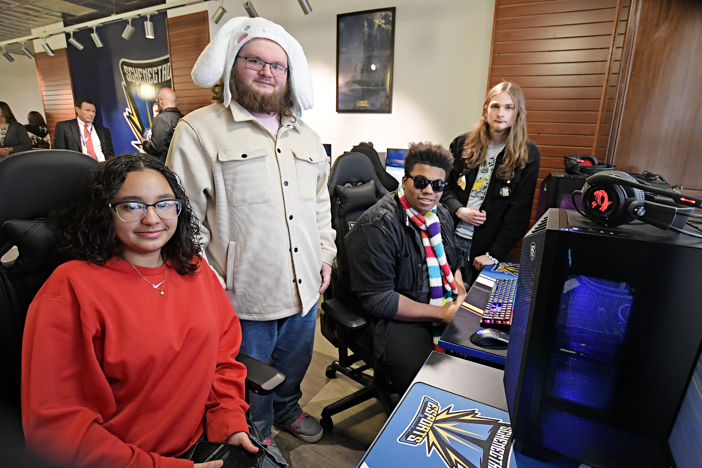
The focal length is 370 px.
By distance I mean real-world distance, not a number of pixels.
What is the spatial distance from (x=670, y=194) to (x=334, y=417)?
187 cm

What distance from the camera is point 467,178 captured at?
2.34 meters

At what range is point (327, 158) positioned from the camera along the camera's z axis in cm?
169

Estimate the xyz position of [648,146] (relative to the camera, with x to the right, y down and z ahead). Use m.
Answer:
(1.93, -0.57, 2.38)

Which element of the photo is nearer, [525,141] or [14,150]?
[525,141]

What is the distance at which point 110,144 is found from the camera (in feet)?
17.7

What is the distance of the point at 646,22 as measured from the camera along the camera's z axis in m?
2.43

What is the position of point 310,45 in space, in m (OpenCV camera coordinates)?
(-0.49, -2.31, 4.49)

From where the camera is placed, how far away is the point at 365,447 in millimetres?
1840

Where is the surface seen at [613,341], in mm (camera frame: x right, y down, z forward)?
(485, 199, 678)

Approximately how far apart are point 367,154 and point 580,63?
1930 mm

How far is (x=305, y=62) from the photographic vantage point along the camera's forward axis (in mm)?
1543

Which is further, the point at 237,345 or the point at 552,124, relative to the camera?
the point at 552,124

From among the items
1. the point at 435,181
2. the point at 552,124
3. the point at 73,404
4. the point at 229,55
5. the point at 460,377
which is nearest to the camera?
the point at 73,404

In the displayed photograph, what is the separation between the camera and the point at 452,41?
3.66 meters

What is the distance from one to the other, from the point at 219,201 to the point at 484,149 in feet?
5.41

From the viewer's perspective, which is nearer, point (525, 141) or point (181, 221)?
point (181, 221)

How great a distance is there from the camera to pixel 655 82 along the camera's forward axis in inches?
92.0

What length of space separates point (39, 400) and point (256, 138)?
100cm

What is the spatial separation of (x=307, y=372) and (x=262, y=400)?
33.9 inches

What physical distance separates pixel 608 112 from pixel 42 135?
28.6ft

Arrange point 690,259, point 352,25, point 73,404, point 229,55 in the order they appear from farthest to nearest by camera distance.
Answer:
1. point 352,25
2. point 229,55
3. point 73,404
4. point 690,259

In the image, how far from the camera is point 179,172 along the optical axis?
1.33m
